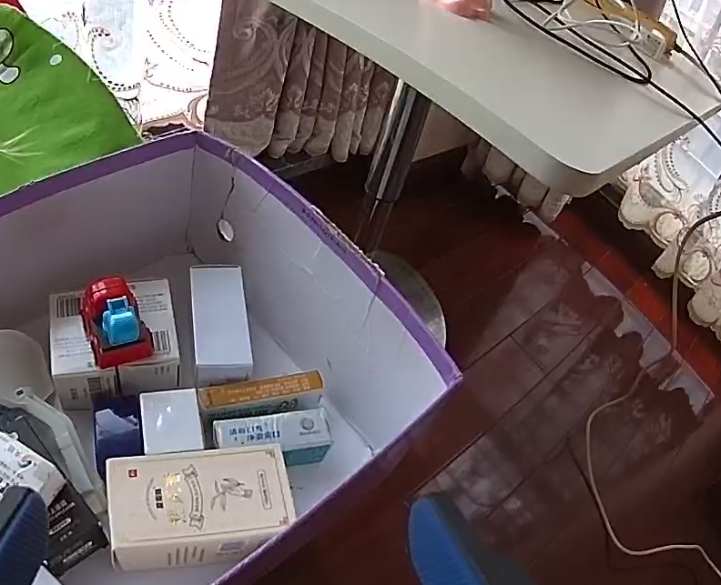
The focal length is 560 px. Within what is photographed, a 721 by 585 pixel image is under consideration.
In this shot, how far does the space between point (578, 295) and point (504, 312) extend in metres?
0.275

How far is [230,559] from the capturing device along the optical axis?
0.278m

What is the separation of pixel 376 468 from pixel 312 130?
1.045 m

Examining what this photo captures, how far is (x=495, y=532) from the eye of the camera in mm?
934

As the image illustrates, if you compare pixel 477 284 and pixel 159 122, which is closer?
pixel 159 122

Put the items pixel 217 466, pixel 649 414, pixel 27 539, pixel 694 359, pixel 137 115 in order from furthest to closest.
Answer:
pixel 694 359
pixel 649 414
pixel 137 115
pixel 217 466
pixel 27 539

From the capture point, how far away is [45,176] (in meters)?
0.314

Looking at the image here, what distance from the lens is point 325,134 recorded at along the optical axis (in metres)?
1.214

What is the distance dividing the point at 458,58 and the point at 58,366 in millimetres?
321

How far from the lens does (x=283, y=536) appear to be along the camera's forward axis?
20.8 cm

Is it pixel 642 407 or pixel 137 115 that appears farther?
pixel 642 407

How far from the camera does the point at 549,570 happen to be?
2.950 feet

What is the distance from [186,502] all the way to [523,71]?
35.4 centimetres

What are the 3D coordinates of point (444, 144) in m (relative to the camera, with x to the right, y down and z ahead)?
(0.226, -0.377, 1.398)

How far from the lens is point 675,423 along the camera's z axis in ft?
3.991

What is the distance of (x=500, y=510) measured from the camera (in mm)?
967

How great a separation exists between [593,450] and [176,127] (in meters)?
1.119

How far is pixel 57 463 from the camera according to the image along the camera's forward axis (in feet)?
0.922

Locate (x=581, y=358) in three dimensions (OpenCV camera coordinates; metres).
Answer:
(0.543, 0.145, 1.284)

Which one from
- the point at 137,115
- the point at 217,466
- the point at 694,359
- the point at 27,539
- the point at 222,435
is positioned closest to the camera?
the point at 27,539

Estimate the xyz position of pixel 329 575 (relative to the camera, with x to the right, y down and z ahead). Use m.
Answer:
(-0.032, 0.427, 0.777)

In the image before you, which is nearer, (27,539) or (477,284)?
(27,539)

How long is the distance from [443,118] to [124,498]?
119.1cm
